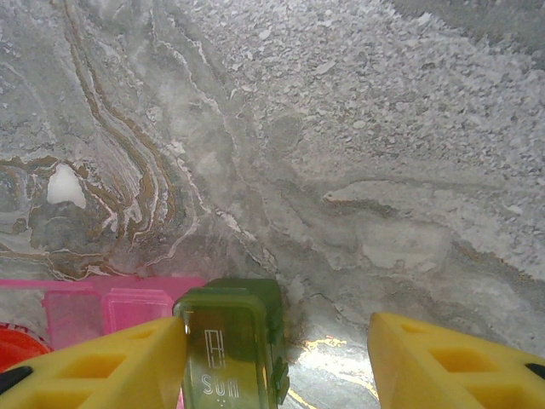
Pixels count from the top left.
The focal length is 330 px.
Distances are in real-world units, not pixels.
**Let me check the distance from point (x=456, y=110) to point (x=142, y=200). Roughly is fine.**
roughly 4 inches

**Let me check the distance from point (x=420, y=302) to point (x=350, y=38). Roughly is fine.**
roughly 3 inches

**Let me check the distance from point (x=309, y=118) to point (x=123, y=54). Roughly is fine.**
roughly 3 inches

